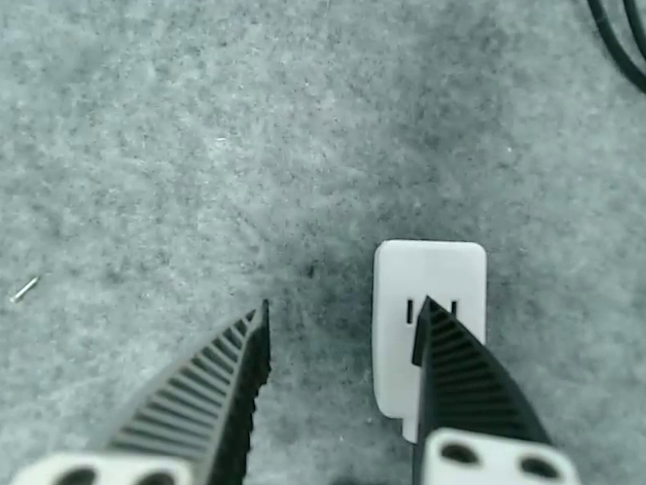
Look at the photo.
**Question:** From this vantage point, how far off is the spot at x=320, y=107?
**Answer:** 151 mm

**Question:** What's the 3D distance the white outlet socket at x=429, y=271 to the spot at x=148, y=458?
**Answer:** 91 mm

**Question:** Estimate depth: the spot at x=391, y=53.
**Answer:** 154 mm

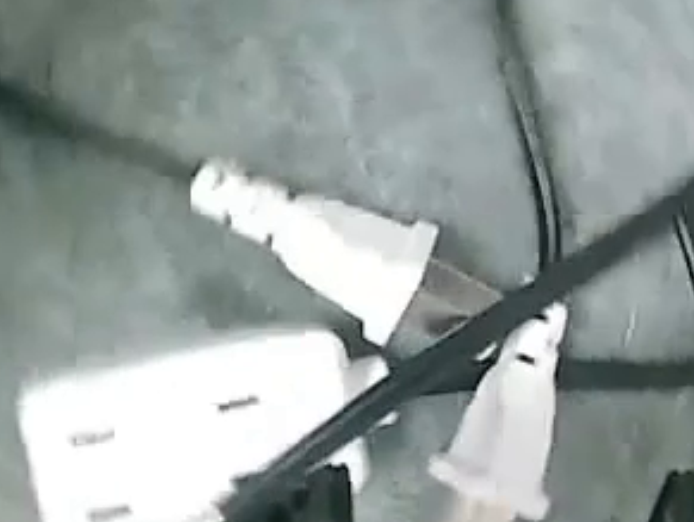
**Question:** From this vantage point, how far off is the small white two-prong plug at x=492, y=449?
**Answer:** 176 mm

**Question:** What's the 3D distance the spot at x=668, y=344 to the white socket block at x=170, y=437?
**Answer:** 89 mm

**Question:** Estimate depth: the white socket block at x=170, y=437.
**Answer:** 166 mm

